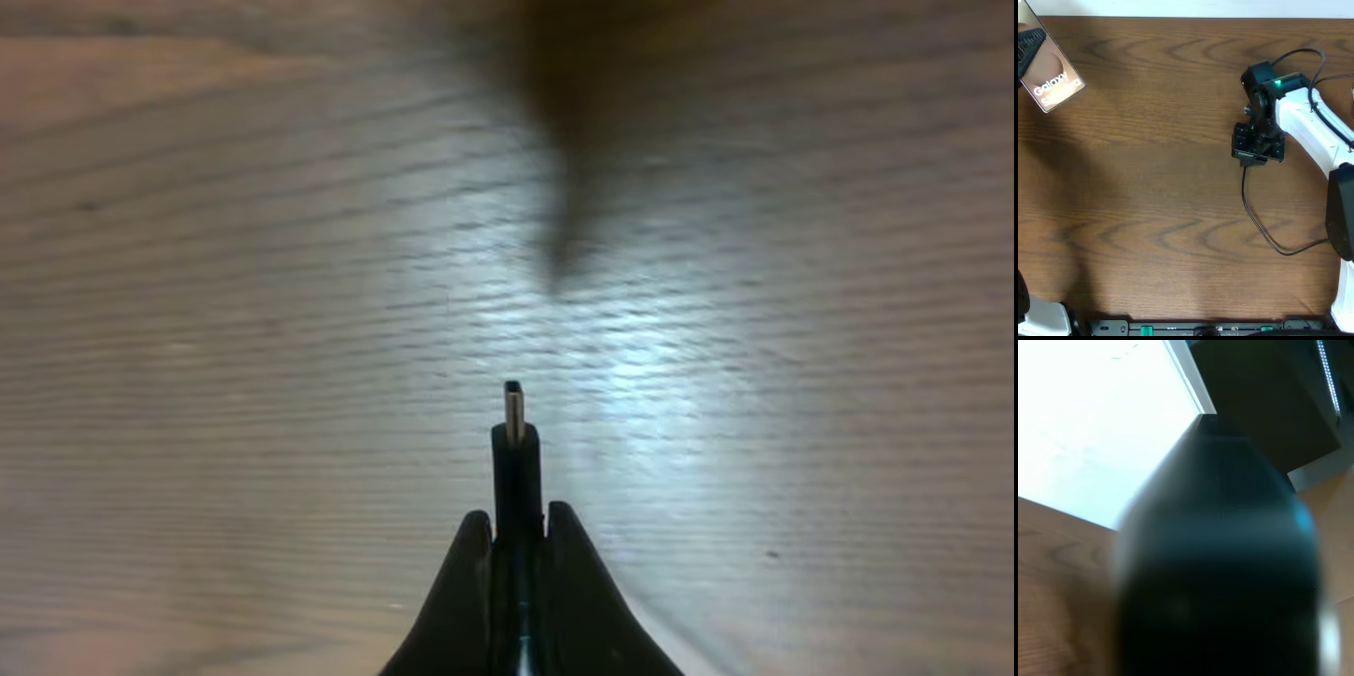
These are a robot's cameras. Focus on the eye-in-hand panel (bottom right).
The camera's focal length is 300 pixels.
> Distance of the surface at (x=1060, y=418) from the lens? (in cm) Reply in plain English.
The distance between the lens and the surface at (x=1060, y=418) is 44.6 cm.
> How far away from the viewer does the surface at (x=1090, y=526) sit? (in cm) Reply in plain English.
In this image, the depth of the surface at (x=1090, y=526) is roughly 76.0 cm.
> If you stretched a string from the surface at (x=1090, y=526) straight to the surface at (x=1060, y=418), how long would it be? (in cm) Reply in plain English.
The surface at (x=1060, y=418) lies at a distance from the surface at (x=1090, y=526) of about 36.1 cm.
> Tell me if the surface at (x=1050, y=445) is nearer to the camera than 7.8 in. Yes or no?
No.
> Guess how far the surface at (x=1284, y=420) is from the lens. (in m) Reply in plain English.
The distance from the camera to the surface at (x=1284, y=420) is 0.952 m.
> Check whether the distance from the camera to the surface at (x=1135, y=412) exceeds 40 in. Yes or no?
No.
